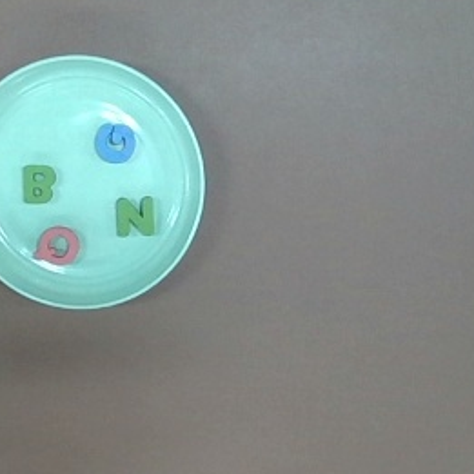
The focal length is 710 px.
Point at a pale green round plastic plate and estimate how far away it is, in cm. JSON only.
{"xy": [79, 227], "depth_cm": 58.4}
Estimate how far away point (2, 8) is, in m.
0.54
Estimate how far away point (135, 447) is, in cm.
63.6
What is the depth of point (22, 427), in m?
0.63
